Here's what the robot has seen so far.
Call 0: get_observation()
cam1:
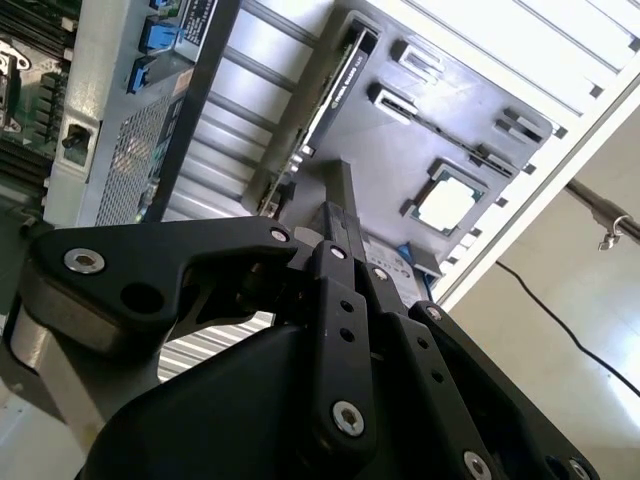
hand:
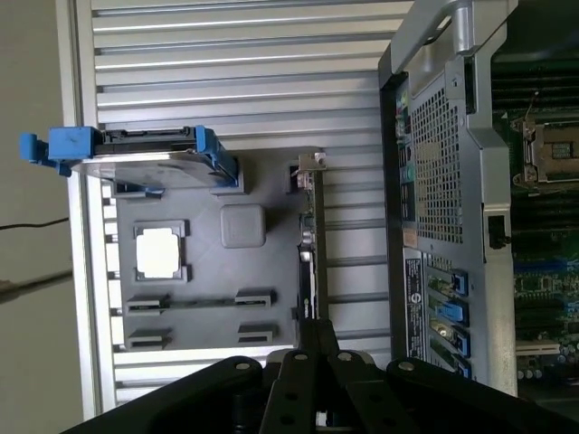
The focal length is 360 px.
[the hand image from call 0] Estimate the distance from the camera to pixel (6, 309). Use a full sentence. Along the camera's viewing axis, pixel (6, 309) is 1202 millimetres out.
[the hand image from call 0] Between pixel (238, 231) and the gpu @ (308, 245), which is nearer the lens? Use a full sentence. Between the gpu @ (308, 245) and pixel (238, 231), the one more in the foreground is pixel (238, 231).
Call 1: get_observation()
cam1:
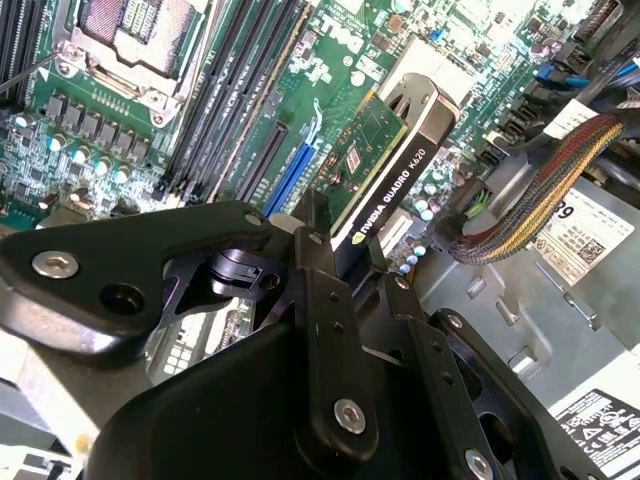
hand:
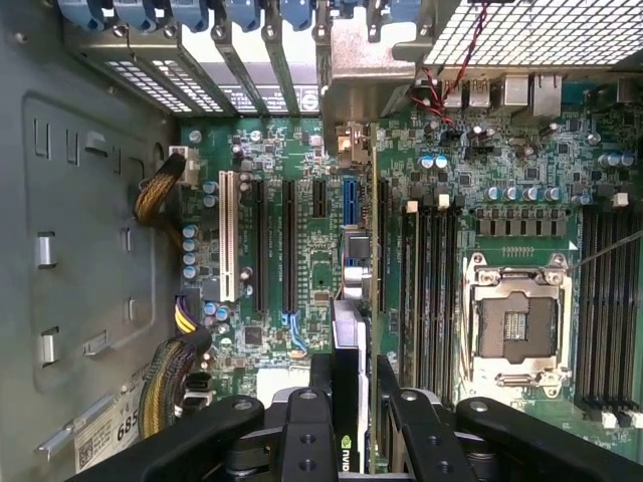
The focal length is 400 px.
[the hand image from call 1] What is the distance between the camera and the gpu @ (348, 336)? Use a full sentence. The camera's distance to the gpu @ (348, 336) comes out to 144 millimetres.
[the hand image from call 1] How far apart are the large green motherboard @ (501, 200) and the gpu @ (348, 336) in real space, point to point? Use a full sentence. The vector from the large green motherboard @ (501, 200) to the gpu @ (348, 336) has a length of 178 millimetres.
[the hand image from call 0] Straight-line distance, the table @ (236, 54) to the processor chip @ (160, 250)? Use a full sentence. distance from the table @ (236, 54) to the processor chip @ (160, 250) is roughly 220 millimetres
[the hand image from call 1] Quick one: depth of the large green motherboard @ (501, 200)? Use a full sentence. The depth of the large green motherboard @ (501, 200) is 267 millimetres.
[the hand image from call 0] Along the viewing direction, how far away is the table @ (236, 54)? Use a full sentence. The table @ (236, 54) sits 378 millimetres from the camera.
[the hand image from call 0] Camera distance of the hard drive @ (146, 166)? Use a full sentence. Seen from the camera, the hard drive @ (146, 166) lies at a depth of 251 millimetres.
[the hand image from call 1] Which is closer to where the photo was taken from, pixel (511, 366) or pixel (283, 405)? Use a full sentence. Between pixel (511, 366) and pixel (283, 405), the lens is nearest to pixel (283, 405).
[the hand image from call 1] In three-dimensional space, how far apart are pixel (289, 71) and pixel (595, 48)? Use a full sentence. distance from pixel (289, 71) to pixel (595, 48) is roughly 159 millimetres
